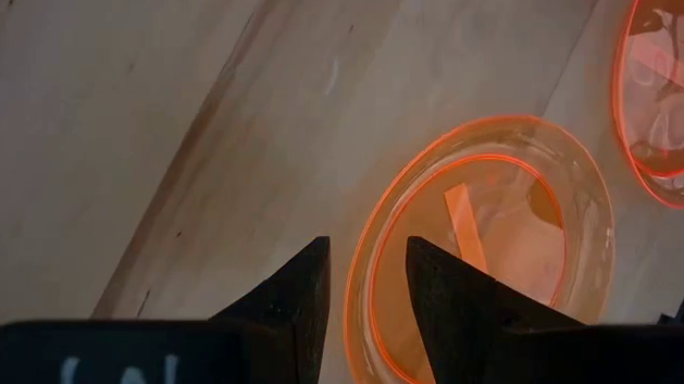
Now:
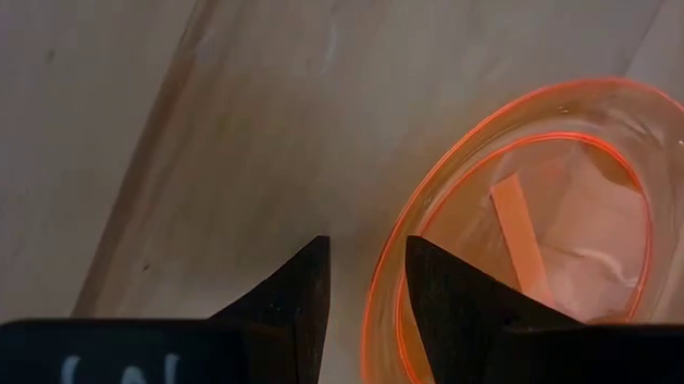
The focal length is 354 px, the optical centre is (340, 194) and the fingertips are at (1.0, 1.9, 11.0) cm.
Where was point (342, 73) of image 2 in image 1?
[339, 97]
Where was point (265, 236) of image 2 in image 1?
[271, 222]
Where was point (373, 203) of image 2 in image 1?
[354, 201]
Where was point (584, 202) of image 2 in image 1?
[513, 209]
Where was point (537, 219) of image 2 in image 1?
[479, 221]
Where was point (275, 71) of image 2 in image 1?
[291, 92]
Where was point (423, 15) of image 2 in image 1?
[400, 61]
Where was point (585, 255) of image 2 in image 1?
[517, 256]
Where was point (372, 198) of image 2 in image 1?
[353, 197]
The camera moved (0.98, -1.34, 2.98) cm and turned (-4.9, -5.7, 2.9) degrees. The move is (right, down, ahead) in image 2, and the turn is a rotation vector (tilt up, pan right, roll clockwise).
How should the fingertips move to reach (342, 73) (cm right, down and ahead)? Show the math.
In image 1: (339, 97)
Lens distortion: small
Without the rotation = (339, 97) rotated by (4.9, 5.7, -2.9) degrees = (369, 62)
Disparity in x = 369 − 342 = 27 px
Pixels from centre = 369 − 340 = 29 px
Depth = (focal length × move right − pixels from centre × move ahead) ÷ disparity = (354 × 0.98 − 29 × 2.98) ÷ 27 = (346.92 − 86.42) ÷ 27 = 260.5 ÷ 27 = 9.6 cm
Right of the camera = (x − centre x) × depth ÷ focal length = (342 − 340) × 9.6 ÷ 354 = 0.1 cm
Down from the camera = (y − centre y) × depth ÷ focal length = (73 − 194) × 9.6 ÷ 354 = -3.3 cm
From the fingertips = (right, down, depth) − fingertips = (0.1, -3.3, 9.6) − (1.0, 1.9, 11.0) = (-0.9, -5.2, -1.4) cm
Is that point where the fingertips would close? no
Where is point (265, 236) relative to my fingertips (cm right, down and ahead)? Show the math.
In image 1: (271, 222)
Lens distortion: small
Without the rotation = (271, 222) rotated by (4.9, 5.7, -2.9) degrees = (308, 194)
Disparity in x = 308 − 265 = 43 px
Pixels from centre = 308 − 340 = -32 px
Depth = (focal length × move right − pixels from centre × move ahead) ÷ disparity = (354 × 0.98 − (-32) × 2.98) ÷ 43 = (346.92 − (-95.36)) ÷ 43 = 442.28 ÷ 43 = 10.3 cm
Right of the camera = (x − centre x) × depth ÷ focal length = (265 − 340) × 10.3 ÷ 354 = -2.2 cm
Down from the camera = (y − centre y) × depth ÷ focal length = (236 − 194) × 10.3 ÷ 354 = 1.2 cm
From the fingertips = (right, down, depth) − fingertips = (-2.2, 1.2, 10.3) − (1.0, 1.9, 11.0) = (-3.2, -0.7, -0.7) cm
Is that point where the fingertips would close? maybe
